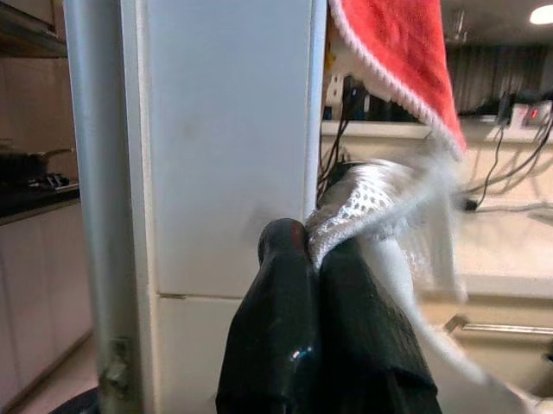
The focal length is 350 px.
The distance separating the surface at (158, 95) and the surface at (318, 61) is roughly 4.7 inches.
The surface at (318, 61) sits 10.3 inches from the camera.
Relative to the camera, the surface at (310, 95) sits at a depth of 10.4 inches.
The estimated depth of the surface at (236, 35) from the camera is 10.0 inches.
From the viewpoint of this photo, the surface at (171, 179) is 10.7 inches away.
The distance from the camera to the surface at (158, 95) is 10.0 inches.
